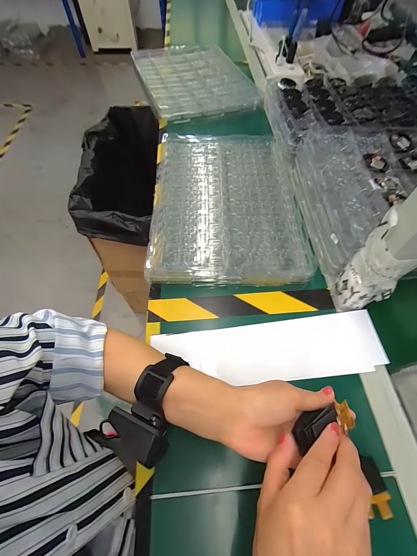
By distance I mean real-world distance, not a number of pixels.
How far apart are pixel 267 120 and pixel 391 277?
0.61 m

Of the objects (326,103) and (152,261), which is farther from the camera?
(326,103)

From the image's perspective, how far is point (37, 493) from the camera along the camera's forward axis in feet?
0.61

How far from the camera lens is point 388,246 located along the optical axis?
0.905 feet

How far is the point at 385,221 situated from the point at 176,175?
386 mm

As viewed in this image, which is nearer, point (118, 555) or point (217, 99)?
point (118, 555)

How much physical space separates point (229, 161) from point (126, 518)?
2.028 feet

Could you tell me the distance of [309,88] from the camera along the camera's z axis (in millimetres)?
674

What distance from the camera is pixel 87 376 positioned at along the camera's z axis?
267mm

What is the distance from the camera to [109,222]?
68.5 centimetres

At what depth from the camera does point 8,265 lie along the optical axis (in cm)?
133.3

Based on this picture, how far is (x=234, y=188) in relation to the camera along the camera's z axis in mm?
493

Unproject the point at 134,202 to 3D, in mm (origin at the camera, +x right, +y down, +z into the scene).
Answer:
(-299, -308, 1031)

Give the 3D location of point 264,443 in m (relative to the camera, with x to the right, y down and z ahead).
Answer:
(0.051, 0.151, 0.218)

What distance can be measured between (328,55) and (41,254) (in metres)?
1.55

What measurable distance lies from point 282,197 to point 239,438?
41.6 cm

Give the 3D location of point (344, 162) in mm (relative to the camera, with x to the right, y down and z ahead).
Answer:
(256, -216, 466)

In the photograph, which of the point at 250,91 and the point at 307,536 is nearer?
the point at 307,536

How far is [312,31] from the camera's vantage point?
1082 mm

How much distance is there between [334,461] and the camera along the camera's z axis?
0.620ft

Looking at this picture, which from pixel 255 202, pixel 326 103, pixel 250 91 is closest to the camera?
pixel 255 202

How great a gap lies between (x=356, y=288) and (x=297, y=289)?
0.296 feet

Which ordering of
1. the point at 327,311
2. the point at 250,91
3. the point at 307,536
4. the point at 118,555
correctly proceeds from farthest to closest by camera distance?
1. the point at 250,91
2. the point at 327,311
3. the point at 118,555
4. the point at 307,536
